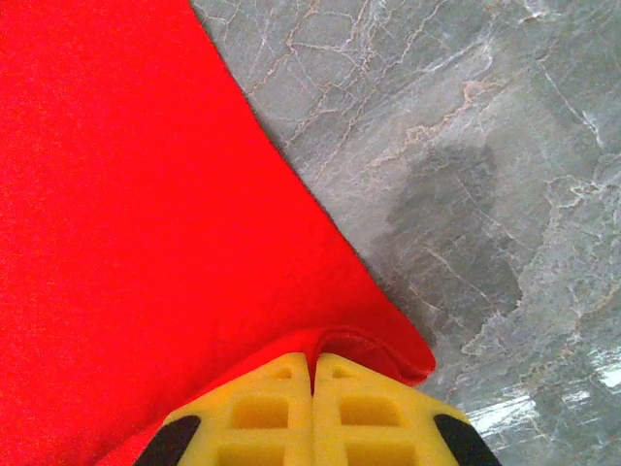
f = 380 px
Q: the depth at the table at (x=543, y=388)? Report lengths in mm.
A: 131 millimeters
Q: What's the 3D distance pixel (x=538, y=324) to the table at (x=543, y=388)? Report lengths in mm.
A: 23 millimeters
Q: Distance from pixel (x=122, y=106) to pixel (x=520, y=267)? Report lengths in mm.
A: 171 millimeters
Q: distance camera pixel (x=186, y=166)
Report lengths in mm.
A: 156 millimeters
Q: How much farther from the camera is pixel (x=122, y=106) than pixel (x=520, y=267)? Report lengths in mm.
A: 35 millimeters
